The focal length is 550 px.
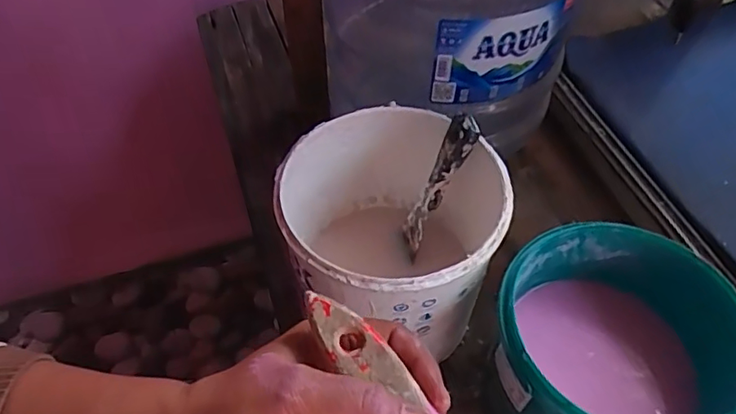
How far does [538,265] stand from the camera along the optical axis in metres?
0.45

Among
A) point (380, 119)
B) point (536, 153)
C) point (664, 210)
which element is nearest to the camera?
point (380, 119)

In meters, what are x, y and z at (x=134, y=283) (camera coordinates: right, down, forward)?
(-0.592, 0.193, 1.341)

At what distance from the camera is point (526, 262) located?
1.418 ft

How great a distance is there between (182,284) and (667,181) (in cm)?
111.9

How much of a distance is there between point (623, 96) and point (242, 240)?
0.93 m

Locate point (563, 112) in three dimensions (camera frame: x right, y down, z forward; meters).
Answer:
(0.226, -0.109, 0.659)

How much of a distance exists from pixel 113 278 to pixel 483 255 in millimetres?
1172

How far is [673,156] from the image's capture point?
0.65m

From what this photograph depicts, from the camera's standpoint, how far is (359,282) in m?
0.38

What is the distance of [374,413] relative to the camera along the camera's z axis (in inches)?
8.78

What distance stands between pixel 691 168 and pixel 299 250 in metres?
0.48

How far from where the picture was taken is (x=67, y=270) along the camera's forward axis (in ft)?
4.18

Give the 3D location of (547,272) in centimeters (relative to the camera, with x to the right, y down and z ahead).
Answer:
(15.0, 5.6, 47.4)

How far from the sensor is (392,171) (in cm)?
54.5

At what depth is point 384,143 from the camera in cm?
50.5

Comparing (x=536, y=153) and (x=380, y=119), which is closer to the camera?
(x=380, y=119)

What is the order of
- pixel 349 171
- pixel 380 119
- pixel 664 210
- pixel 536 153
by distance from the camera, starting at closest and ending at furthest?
1. pixel 380 119
2. pixel 349 171
3. pixel 664 210
4. pixel 536 153

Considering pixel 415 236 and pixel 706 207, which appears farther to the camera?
pixel 706 207

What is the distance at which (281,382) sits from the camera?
0.23 metres

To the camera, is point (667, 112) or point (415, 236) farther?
point (667, 112)

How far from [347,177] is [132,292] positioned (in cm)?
102.9

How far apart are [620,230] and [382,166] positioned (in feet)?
0.70
